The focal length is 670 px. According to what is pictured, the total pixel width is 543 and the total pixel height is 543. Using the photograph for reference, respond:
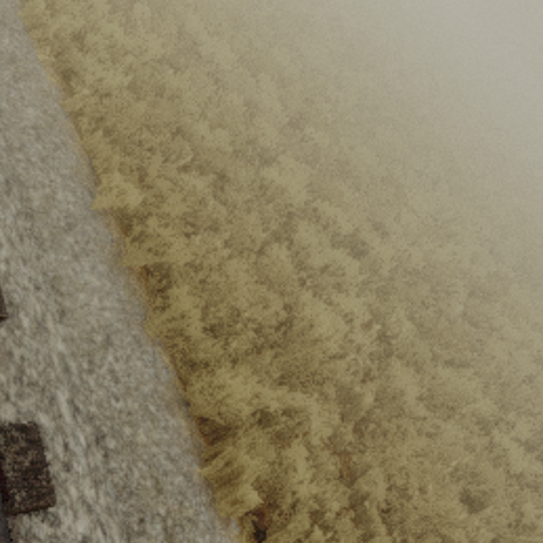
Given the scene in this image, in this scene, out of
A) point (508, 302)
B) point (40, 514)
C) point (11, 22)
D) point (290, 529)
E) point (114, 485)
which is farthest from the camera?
point (508, 302)

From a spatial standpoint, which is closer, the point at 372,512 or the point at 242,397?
the point at 242,397

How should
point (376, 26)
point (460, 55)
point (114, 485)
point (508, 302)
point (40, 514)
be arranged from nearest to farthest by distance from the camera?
1. point (40, 514)
2. point (114, 485)
3. point (508, 302)
4. point (376, 26)
5. point (460, 55)

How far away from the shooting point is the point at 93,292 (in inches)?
198

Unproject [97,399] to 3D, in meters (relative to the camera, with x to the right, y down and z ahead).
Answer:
(-1.16, 0.81, 4.52)

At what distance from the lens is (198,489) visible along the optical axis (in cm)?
482

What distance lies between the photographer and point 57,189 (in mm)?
5368

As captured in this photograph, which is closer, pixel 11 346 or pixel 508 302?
pixel 11 346

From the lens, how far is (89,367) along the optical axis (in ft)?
15.1

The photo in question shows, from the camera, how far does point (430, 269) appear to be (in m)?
11.4

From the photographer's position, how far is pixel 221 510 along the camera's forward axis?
4929mm

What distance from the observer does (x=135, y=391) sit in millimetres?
4817

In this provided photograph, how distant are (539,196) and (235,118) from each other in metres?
15.1

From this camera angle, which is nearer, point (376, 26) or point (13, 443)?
point (13, 443)

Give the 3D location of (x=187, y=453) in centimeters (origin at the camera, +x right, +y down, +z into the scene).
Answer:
(-62, 120, 494)

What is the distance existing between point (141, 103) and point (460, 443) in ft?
16.6

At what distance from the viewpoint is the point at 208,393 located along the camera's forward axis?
546 cm

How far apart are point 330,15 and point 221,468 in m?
15.7

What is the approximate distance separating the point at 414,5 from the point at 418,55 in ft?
50.7

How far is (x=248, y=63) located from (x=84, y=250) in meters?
7.43

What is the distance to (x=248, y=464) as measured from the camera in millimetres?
5077

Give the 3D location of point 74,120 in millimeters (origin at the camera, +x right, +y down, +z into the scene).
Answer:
(-2096, -1593, 6780)
